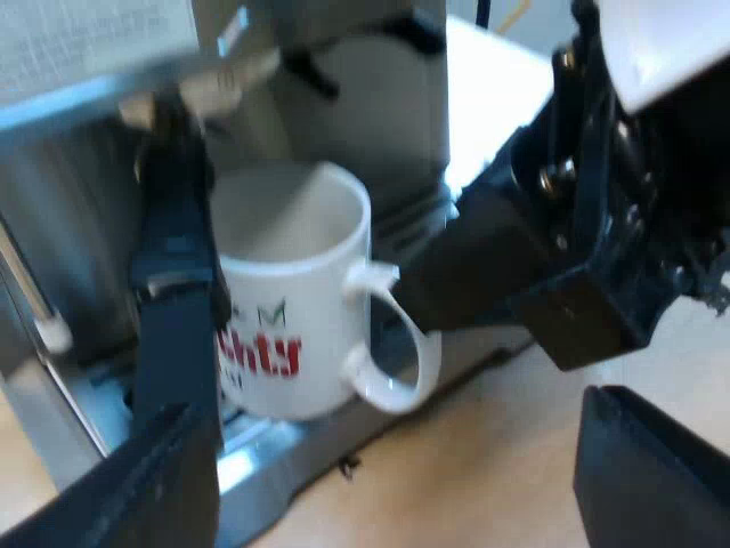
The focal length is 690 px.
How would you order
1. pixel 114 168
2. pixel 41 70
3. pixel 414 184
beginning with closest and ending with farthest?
pixel 41 70 < pixel 114 168 < pixel 414 184

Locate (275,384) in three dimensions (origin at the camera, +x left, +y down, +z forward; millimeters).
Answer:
(45, 42, 313)

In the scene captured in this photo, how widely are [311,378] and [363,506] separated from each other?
9.0cm

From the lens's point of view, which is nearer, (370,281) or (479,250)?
(479,250)

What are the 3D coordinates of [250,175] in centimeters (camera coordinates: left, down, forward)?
(5.7, -5.4, 31.9)

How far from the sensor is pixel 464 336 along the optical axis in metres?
0.384

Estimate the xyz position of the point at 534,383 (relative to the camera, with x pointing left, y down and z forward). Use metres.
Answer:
(-0.098, 0.056, 0.423)

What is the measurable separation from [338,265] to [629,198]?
0.145m

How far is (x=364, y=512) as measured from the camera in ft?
1.176

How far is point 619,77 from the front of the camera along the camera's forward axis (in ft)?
0.504

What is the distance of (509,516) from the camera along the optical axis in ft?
1.173

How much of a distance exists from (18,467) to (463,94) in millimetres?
520

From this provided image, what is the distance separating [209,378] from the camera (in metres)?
0.172

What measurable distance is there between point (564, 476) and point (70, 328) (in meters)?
0.270

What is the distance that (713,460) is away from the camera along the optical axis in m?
0.089

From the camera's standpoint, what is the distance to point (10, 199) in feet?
0.980

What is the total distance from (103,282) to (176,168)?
0.483 ft

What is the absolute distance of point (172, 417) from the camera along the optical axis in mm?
108

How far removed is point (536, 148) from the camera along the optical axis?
0.612 feet

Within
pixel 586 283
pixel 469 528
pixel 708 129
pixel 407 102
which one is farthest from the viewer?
pixel 407 102

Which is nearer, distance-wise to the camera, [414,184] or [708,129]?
[708,129]

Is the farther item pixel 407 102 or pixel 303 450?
pixel 407 102

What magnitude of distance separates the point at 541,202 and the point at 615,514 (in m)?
0.098
